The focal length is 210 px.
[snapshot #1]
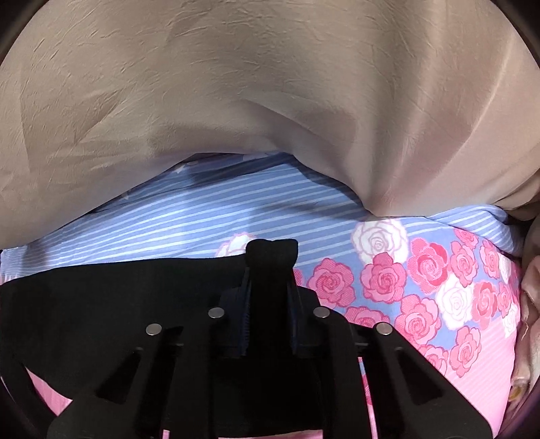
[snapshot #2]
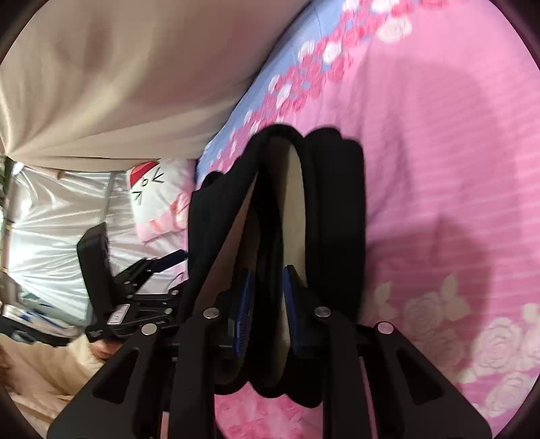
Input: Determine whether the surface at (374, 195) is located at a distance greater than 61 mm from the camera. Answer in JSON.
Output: {"answer": true}
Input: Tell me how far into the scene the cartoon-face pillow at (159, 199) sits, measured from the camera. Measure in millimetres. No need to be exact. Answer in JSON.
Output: {"answer_mm": 894}
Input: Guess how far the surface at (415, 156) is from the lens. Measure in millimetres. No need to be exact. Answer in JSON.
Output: {"answer_mm": 86}
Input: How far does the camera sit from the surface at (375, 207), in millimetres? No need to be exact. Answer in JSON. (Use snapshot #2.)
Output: {"answer_mm": 108}
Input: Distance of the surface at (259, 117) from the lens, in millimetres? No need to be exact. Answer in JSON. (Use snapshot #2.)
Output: {"answer_mm": 305}
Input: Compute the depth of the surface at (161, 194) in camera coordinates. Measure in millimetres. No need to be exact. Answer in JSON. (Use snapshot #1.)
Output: {"answer_mm": 149}
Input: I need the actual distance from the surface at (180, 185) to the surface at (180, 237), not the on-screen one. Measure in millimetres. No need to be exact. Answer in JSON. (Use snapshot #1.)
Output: {"answer_mm": 42}
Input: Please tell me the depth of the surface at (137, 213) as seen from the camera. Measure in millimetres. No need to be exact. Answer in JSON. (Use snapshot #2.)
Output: {"answer_mm": 951}
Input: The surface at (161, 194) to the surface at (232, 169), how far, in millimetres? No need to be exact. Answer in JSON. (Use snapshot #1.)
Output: {"answer_mm": 61}
